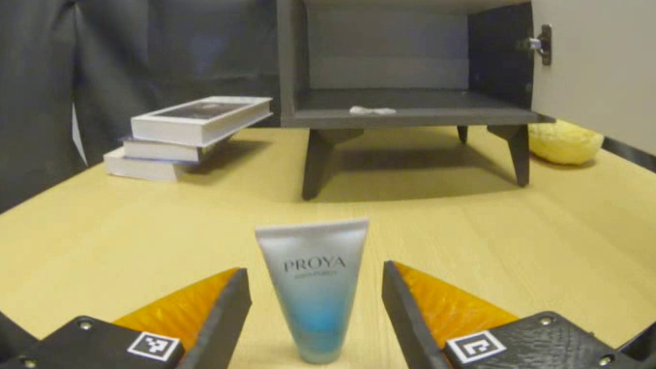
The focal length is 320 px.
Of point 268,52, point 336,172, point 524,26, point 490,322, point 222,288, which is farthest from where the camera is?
point 268,52

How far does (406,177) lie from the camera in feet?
1.818

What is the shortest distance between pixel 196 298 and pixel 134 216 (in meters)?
0.387

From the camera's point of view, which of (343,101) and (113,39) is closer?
(343,101)

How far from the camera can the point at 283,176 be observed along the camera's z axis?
1.899 ft

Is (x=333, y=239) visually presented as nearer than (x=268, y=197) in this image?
Yes

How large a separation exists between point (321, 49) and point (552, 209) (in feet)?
1.920

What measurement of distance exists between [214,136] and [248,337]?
0.393 metres

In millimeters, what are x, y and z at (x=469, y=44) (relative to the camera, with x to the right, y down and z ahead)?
(330, -342, 578)

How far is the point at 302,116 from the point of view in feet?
1.413

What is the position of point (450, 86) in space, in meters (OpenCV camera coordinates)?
(0.293, -0.249, 0.654)

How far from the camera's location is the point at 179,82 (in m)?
0.867

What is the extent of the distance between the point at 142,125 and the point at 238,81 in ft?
1.471

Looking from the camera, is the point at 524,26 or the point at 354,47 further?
the point at 354,47

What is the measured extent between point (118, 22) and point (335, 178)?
36.84 inches

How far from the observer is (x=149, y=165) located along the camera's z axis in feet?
1.772

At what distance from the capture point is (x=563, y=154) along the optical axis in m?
0.513

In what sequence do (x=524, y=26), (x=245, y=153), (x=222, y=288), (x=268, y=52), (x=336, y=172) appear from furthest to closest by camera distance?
1. (x=268, y=52)
2. (x=245, y=153)
3. (x=336, y=172)
4. (x=524, y=26)
5. (x=222, y=288)

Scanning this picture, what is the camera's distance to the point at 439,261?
1.117 feet

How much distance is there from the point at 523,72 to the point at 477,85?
194 mm

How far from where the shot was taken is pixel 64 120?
72.8cm

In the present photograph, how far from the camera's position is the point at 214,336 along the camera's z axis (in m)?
0.099

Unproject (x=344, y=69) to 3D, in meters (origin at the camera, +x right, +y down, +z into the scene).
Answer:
(0.040, -0.286, 0.636)
